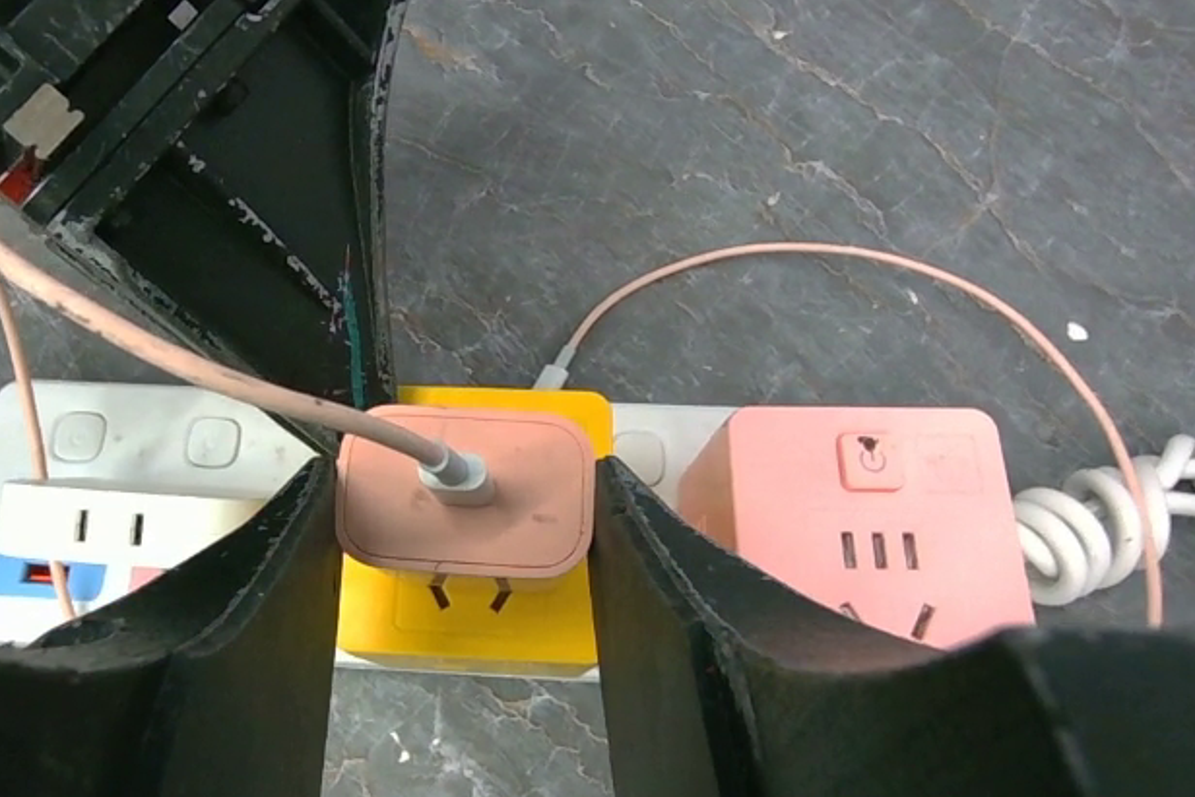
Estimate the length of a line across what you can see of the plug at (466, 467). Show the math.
Physical size ≈ 2.7 cm
Edges: (462, 574), (469, 409)
Size in pixels = √((469 − 462)² + (574 − 409)²) = 165 px
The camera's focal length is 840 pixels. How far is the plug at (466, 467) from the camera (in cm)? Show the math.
Distance = focal length × physical size / size in pixels = 840 × 2.7 / 165 = 13.7 cm
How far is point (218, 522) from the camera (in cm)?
18.4
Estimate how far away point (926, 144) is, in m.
0.316
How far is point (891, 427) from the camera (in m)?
0.183
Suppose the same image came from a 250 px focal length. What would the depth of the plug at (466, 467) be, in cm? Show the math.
Distance = focal length × physical size / size in pixels = 250 × 2.7 / 165 = 4.1 cm
